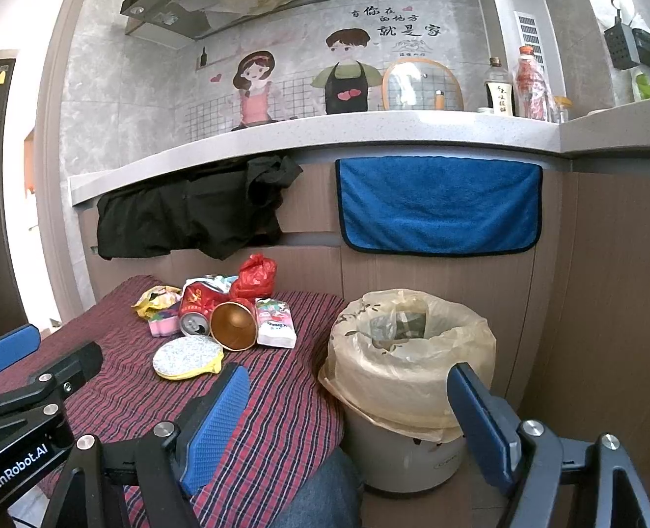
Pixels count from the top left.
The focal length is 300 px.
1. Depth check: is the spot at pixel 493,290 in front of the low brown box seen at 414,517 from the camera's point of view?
No
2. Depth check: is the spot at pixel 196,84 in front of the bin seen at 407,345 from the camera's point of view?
No
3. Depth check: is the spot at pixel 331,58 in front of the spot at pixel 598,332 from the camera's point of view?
No
